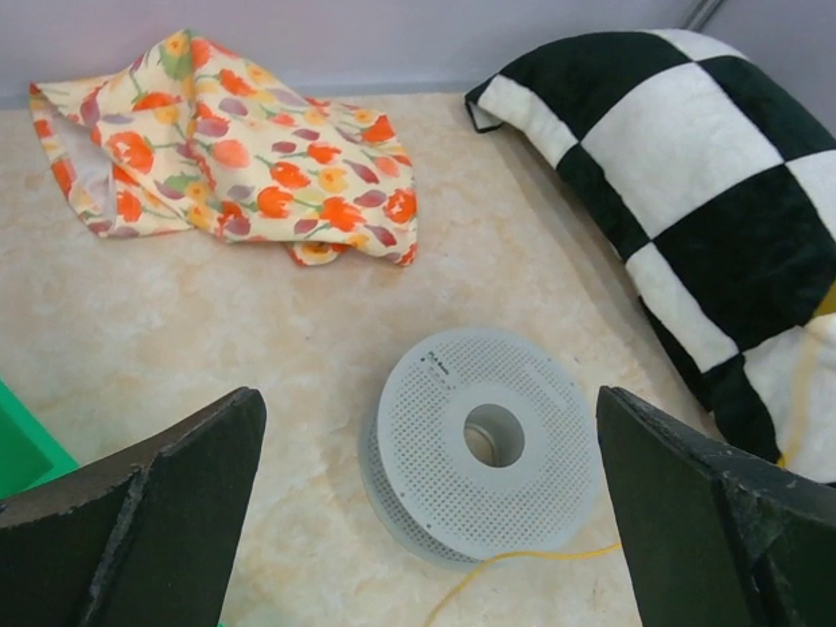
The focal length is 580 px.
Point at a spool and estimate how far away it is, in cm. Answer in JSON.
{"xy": [481, 467], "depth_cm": 46.4}
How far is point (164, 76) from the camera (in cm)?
55.4
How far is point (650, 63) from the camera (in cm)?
63.0
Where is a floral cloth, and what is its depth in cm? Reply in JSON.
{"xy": [187, 147], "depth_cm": 56.3}
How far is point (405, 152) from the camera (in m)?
0.636
